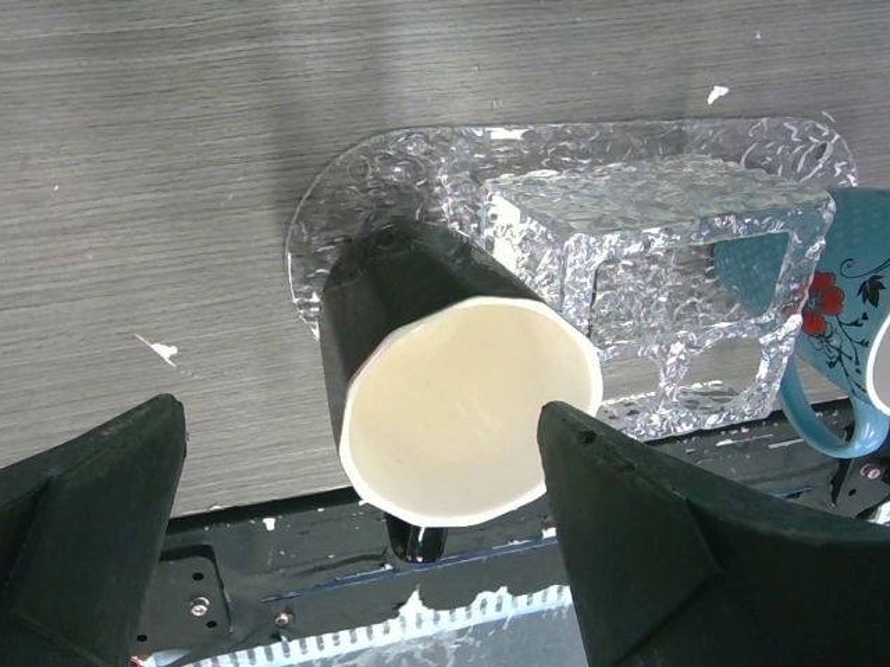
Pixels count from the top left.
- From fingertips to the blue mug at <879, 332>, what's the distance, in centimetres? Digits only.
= 19.2
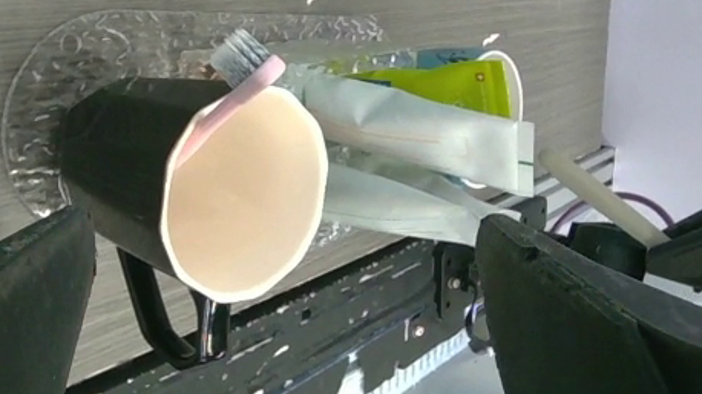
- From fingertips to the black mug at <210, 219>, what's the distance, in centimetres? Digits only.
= 10.6
